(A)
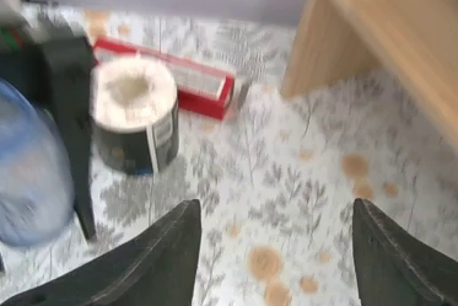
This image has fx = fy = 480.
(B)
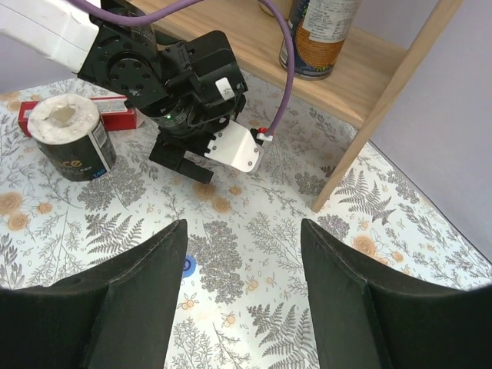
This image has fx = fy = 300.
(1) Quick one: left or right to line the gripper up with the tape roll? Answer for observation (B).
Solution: left
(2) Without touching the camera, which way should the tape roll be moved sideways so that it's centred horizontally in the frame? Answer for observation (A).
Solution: right
